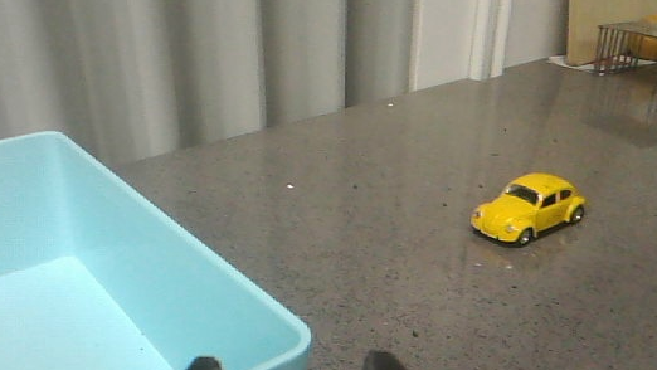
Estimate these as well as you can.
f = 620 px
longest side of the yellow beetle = 8.8 cm
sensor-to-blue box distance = 43.2 cm
